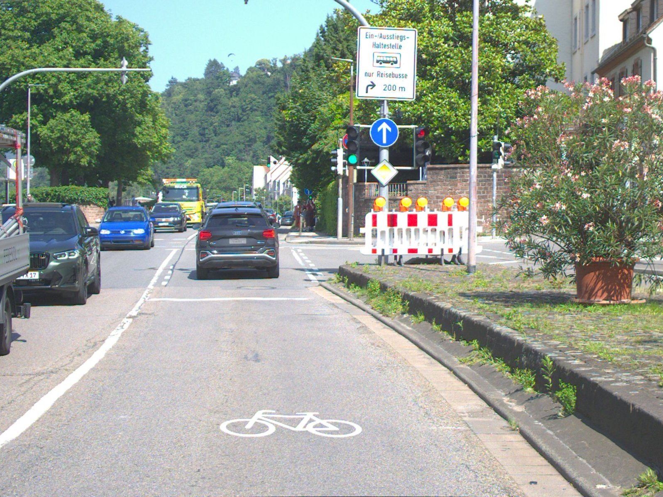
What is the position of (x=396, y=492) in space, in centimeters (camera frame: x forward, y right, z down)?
(779, 36, 133)

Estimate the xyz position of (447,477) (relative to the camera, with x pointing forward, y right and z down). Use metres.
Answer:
(8.15, 0.67, 1.31)

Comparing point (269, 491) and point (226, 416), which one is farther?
point (226, 416)

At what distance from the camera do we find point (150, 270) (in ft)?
106

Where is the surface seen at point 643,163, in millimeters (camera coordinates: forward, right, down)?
(16484, 3637, -979)

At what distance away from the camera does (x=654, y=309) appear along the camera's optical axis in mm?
15623

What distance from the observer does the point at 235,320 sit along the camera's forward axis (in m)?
19.1

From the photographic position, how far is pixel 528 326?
43.1 ft

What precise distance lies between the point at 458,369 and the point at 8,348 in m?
5.14

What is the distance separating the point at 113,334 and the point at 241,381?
5.03m

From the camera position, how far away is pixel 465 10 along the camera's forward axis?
53577 millimetres

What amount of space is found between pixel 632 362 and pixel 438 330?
6925 millimetres

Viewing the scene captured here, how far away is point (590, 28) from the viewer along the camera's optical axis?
6720cm

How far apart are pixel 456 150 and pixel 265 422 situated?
134 feet

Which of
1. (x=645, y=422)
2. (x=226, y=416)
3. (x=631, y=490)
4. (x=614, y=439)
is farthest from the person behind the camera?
(x=226, y=416)

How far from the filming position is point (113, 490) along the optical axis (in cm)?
786

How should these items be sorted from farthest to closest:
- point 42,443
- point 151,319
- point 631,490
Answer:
point 151,319, point 42,443, point 631,490

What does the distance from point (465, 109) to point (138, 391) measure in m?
38.3

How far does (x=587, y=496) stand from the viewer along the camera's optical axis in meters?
7.64

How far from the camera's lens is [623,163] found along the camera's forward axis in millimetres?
15908

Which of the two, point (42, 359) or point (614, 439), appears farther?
point (42, 359)

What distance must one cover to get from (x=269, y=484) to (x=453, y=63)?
43558 mm

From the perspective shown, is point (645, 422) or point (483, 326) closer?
point (645, 422)
